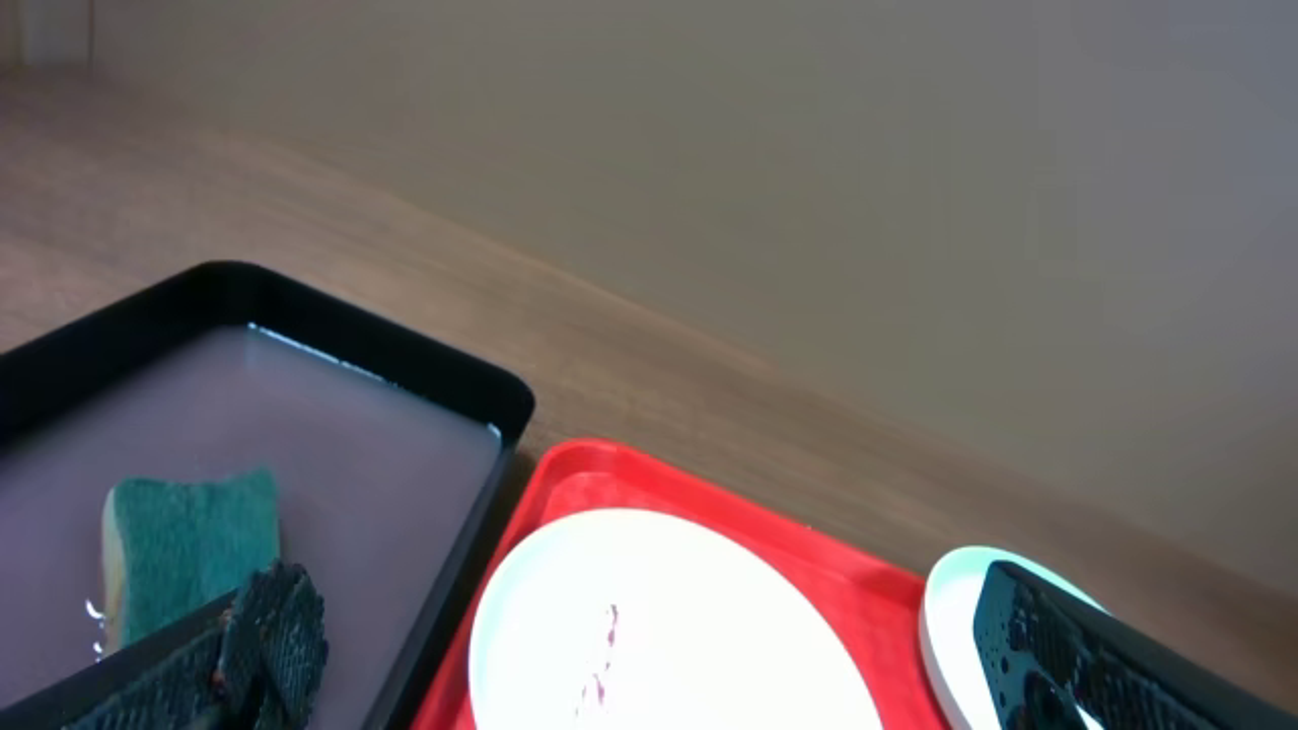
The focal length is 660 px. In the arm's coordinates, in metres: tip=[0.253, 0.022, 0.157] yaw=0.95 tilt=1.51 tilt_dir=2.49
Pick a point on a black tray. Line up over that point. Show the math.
Black tray: pixel (65, 368)
Going straight down, the gripper lands: below the image
Gap right in the image: about -0.199 m
Gap up in the image: about 0.170 m
Image right, in the arm's axes = (cos(yaw), sin(yaw)) = (cos(0.95), sin(0.95)) = (0.582, 0.813)
Image up, in the arm's axes = (-sin(yaw), cos(yaw)) = (-0.813, 0.582)
Move = gap right * image right + gap up * image up = -0.199 * (0.582, 0.813) + 0.170 * (-0.813, 0.582) = (-0.254, -0.063) m
Target = tip + move = (0.253, 0.022) + (-0.254, -0.063) = (-0.001, -0.041) m
Distance to move = sqrt((-0.254)^2 + (-0.063)^2) = 0.262 m
Lined up before moving (within 0.02 m)? 0.262 >= 0.02, so no
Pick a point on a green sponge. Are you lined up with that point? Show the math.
Green sponge: pixel (191, 534)
Going straight down, the gripper lands: below the image
Gap right in the image: about -0.110 m
Gap up in the image: about 0.102 m
Image right, in the arm's axes = (cos(yaw), sin(yaw)) = (cos(0.95), sin(0.95)) = (0.582, 0.813)
Image up, in the arm's axes = (-sin(yaw), cos(yaw)) = (-0.813, 0.582)
Move = gap right * image right + gap up * image up = -0.110 * (0.582, 0.813) + 0.102 * (-0.813, 0.582) = (-0.147, -0.030) m
Target = tip + move = (0.253, 0.022) + (-0.147, -0.030) = (0.106, -0.008) m
Distance to move = sqrt((-0.147)^2 + (-0.030)^2) = 0.150 m
Lined up (within 0.02 m)? 0.150 >= 0.02, so no
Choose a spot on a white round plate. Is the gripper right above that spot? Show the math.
White round plate: pixel (645, 631)
Going straight down, the gripper lands: below the image
Gap right in the image: about 0.073 m
Gap up in the image: about 0.139 m
Image right, in the arm's axes = (cos(yaw), sin(yaw)) = (cos(0.95), sin(0.95)) = (0.582, 0.813)
Image up, in the arm's axes = (-sin(yaw), cos(yaw)) = (-0.813, 0.582)
Move = gap right * image right + gap up * image up = 0.073 * (0.582, 0.813) + 0.139 * (-0.813, 0.582) = (-0.071, 0.140) m
Target = tip + move = (0.253, 0.022) + (-0.071, 0.140) = (0.182, 0.162) m
Distance to move = sqrt((-0.071)^2 + 0.140^2) = 0.157 m
Lined up (within 0.02 m)? 0.157 >= 0.02, so no
